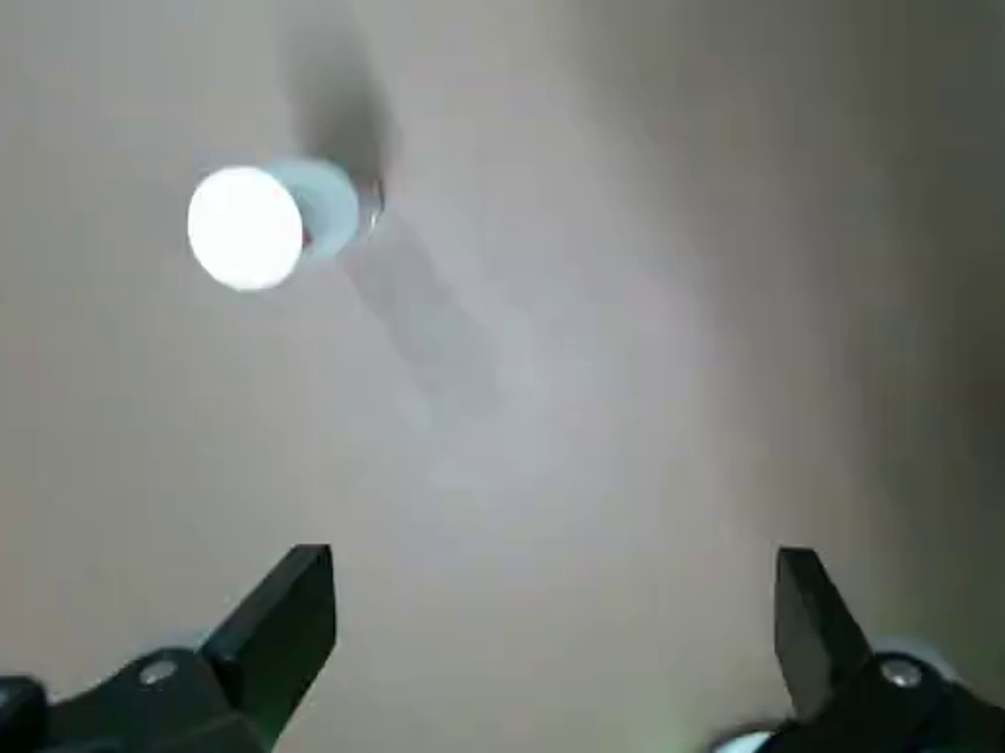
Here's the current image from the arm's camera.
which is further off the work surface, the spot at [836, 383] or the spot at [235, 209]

spot at [235, 209]

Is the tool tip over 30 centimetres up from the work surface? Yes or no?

yes

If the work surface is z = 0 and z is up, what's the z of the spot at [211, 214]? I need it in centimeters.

17.2

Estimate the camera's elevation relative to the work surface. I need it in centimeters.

57.2

